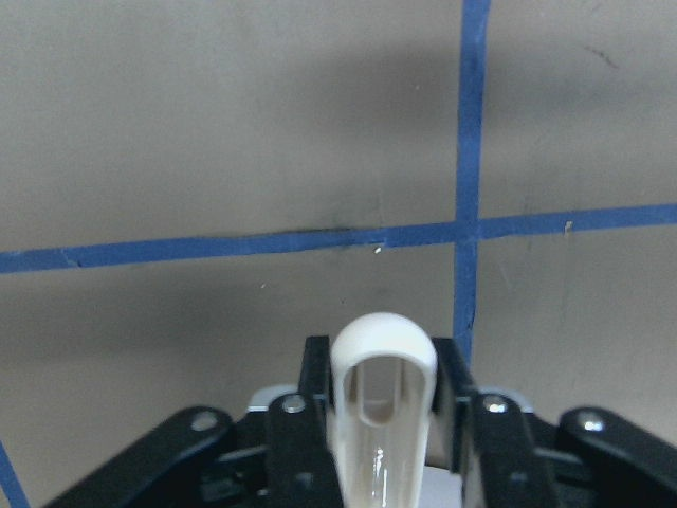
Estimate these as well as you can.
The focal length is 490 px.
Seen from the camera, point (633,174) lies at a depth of 21 cm.
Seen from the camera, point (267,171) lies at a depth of 20 cm.
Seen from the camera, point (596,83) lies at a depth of 19 cm.
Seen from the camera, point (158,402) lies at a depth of 23 cm.
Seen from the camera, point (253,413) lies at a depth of 11 cm.
